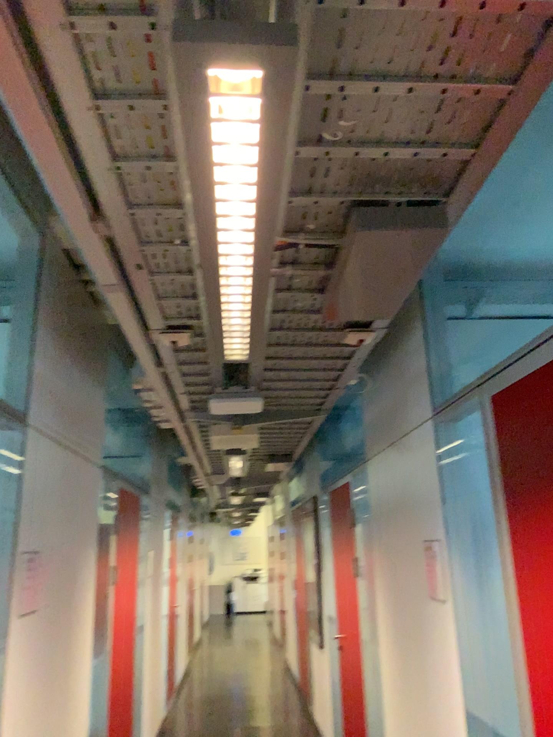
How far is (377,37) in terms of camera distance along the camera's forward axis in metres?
0.82

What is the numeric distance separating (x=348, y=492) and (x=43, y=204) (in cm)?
287

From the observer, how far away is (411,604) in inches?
106

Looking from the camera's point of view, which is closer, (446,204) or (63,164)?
(63,164)

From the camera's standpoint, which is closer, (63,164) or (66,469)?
(63,164)

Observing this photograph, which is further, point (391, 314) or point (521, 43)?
point (391, 314)

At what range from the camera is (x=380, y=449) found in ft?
10.7

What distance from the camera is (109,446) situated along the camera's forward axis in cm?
341

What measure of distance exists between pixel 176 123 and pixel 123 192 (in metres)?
0.24

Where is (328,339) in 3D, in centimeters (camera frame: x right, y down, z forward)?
(18, -7, 204)

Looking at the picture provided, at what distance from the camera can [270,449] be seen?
3.98 m

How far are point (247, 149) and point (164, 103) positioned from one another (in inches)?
5.8

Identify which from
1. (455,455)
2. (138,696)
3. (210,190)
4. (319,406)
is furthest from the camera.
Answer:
(138,696)

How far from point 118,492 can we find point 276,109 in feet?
10.9

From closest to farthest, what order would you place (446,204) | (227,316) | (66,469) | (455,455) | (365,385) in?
(446,204), (227,316), (455,455), (66,469), (365,385)

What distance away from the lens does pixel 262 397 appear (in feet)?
8.71

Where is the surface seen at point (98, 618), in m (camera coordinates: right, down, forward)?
(-0.92, 1.34, 3.19)

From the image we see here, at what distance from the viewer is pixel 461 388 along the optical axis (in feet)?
7.23

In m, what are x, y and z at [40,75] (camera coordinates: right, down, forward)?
(-0.33, -0.40, 0.87)

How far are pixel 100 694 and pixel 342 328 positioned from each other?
8.28 feet

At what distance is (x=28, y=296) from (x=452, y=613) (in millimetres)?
2278

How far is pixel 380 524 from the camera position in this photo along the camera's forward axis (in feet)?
10.9

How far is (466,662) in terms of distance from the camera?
207 centimetres
